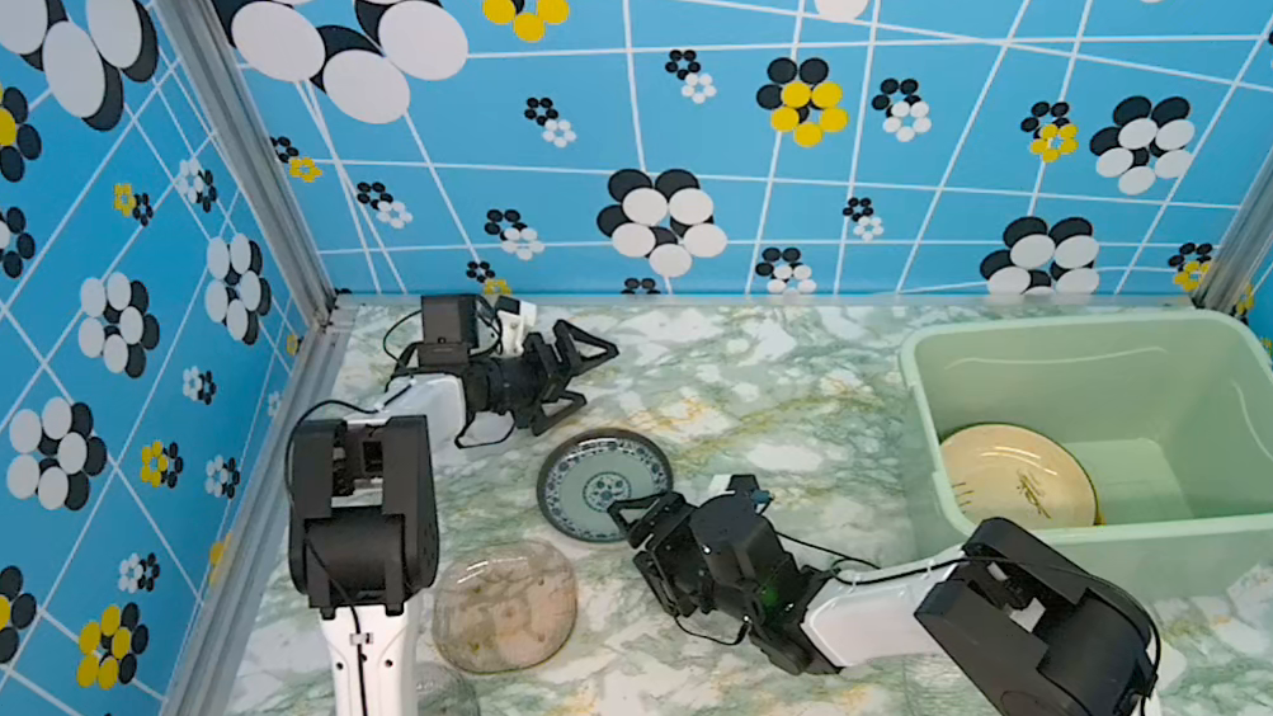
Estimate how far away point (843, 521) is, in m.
1.026
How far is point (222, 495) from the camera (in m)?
1.047
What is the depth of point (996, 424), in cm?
102.3
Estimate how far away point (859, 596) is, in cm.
69.6
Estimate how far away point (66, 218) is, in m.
0.797
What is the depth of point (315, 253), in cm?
120.7
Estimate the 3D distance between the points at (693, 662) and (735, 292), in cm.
53.6
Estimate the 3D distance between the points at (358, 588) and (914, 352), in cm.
55.0
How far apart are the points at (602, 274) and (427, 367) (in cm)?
35.5
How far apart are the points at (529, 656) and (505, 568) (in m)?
0.104
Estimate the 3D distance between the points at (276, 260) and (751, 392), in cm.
61.8
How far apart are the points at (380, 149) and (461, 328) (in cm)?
30.4
